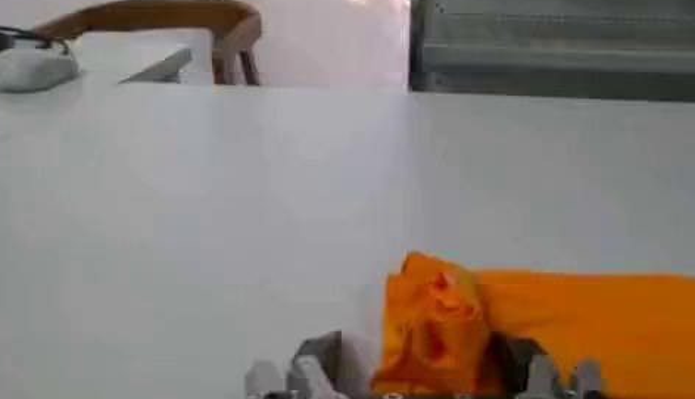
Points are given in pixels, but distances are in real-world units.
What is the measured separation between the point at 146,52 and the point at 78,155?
16.06 inches

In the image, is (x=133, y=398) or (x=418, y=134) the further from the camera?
(x=418, y=134)

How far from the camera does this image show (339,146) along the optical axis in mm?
448

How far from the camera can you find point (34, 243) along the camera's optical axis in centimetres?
32.4

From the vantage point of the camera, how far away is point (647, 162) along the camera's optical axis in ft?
1.302

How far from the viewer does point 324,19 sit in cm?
170.8

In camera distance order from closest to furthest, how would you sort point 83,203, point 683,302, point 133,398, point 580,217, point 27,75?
point 133,398 → point 683,302 → point 580,217 → point 83,203 → point 27,75

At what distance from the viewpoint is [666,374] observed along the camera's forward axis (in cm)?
19.9

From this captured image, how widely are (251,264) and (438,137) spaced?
0.239m

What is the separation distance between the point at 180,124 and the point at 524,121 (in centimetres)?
34.8

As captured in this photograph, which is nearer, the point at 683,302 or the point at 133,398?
the point at 133,398

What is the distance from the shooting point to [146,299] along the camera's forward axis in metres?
0.270

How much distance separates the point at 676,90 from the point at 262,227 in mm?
1498

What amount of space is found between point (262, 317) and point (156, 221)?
0.131 meters

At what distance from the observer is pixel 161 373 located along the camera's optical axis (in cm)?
22.4

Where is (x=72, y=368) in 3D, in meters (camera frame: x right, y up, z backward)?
(-0.126, -0.078, -0.230)

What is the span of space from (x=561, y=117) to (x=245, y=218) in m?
0.348

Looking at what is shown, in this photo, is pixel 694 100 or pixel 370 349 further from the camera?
pixel 694 100

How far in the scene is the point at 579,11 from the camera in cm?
134.6

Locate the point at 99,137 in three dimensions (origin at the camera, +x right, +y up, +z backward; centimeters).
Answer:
(-23.1, 5.7, -48.1)

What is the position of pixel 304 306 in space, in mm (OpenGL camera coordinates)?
(-23, -57, -259)

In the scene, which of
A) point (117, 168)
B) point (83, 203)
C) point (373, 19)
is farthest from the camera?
point (373, 19)

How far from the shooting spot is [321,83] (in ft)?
5.963
